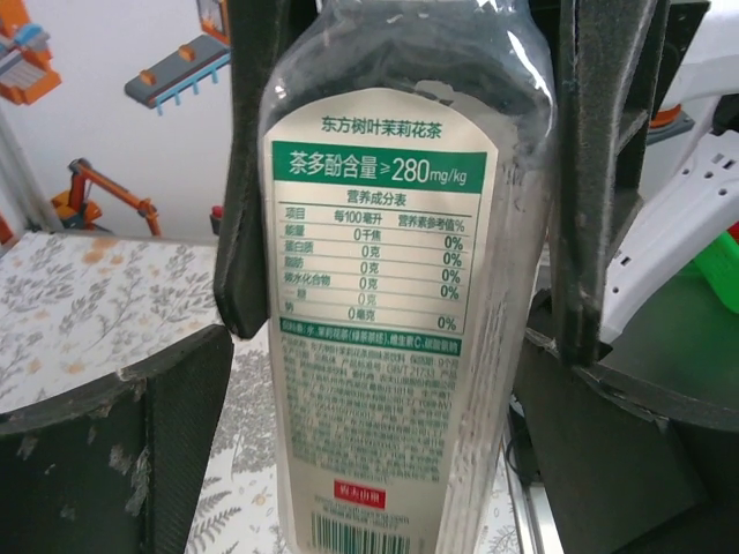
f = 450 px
Question: How far apart are point (510, 287) and the green-and-white label near (387, 289) in real space, point to point?
Answer: 23 mm

Question: How much larger is the depth of point (158, 231) than that of point (348, 88)?
(1) 710 mm (2) 403 mm
Answer: 1

Question: Distance of point (519, 51) relative to point (158, 231)?
(1) 378 mm (2) 1745 mm (3) 812 mm
Answer: 3

Question: Please tell me whether the green-and-white label near (387, 289) or point (16, 113) is farther from the camera.
(1) point (16, 113) (2) the green-and-white label near (387, 289)
Answer: 1

